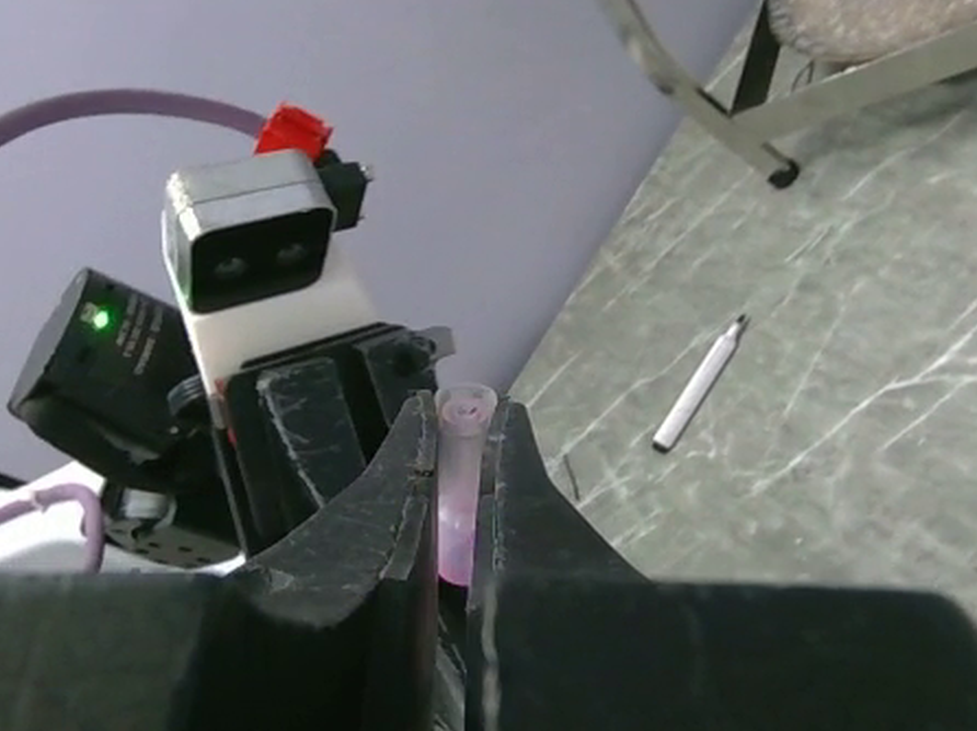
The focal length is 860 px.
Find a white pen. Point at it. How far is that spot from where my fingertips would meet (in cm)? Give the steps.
Where the fingertips would meet: pixel (467, 421), depth ≈ 14.9 cm
White pen: pixel (728, 342), depth ≈ 59.4 cm
Ahead = object depth - fingertip depth = 59.4 - 14.9 = 44.5 cm
Right of the fingertips ≈ 16.4 cm
Down from the fingertips ≈ 0.1 cm
Total distance = √(ahead² + right² + down²) = √(44.5² + 16.4² + 0.1²) = 47.4 cm
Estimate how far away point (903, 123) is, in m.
0.549
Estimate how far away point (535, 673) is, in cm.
3.1
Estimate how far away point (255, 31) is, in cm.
65.4
